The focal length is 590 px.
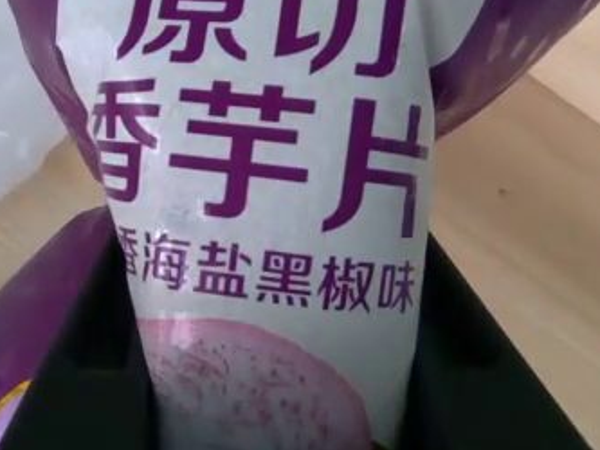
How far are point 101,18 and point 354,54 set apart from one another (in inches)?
1.28

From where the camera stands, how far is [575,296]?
1.157 feet

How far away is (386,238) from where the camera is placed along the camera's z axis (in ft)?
0.246

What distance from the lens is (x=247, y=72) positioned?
0.071 meters

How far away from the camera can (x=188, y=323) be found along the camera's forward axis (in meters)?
0.073

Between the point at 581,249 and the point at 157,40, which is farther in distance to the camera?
the point at 581,249

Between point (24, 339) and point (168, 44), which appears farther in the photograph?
point (24, 339)

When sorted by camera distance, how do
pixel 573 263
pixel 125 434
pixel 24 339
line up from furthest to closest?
pixel 573 263 → pixel 24 339 → pixel 125 434

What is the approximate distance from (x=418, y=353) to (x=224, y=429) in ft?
0.093

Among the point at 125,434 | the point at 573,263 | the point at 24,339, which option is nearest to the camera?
the point at 125,434

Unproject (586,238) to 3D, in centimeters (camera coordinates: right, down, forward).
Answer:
(16.8, 0.8, 37.8)

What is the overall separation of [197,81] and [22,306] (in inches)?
2.39

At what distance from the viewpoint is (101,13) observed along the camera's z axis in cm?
7.3

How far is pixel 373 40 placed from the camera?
73mm

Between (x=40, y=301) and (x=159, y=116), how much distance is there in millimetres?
52

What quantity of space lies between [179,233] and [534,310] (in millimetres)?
301

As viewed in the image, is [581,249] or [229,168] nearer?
[229,168]

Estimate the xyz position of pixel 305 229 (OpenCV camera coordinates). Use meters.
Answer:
(0.000, 0.001, 0.072)

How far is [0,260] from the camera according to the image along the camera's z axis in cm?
23.8

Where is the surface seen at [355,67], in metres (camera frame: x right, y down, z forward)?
(0.006, -0.019, 0.072)

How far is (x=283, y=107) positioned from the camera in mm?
71

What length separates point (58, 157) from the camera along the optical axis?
26.7 cm

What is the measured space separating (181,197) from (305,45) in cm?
2.4
